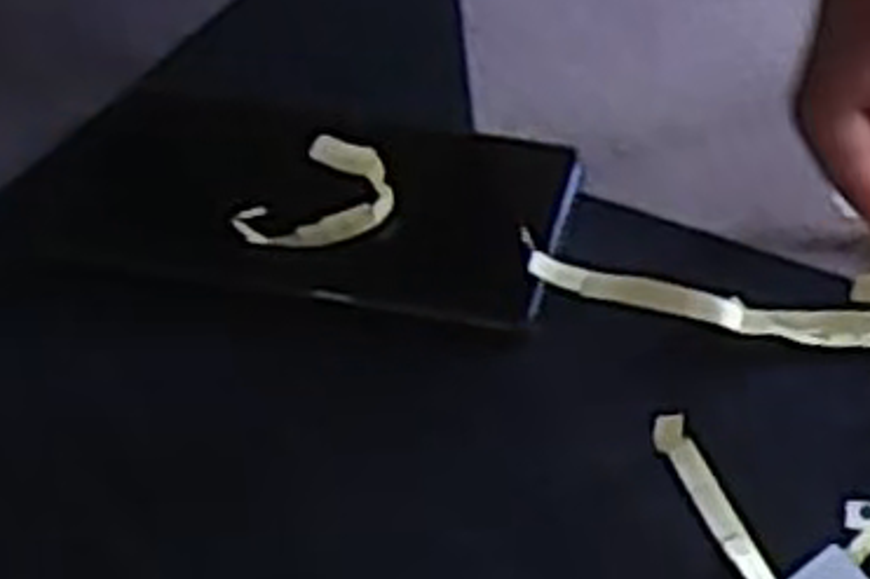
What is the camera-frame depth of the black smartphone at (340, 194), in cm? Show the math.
Opposite edges: (65, 167), (556, 242)
Real size across the view ≈ 16.6 cm
Size in the image = √((556 − 65)² + (242 − 167)²) = 497 px
Focal length ≈ 1590 px
Depth = focal length × real size / size in the image = 1590 × 16.6 / 497 = 53.1 cm
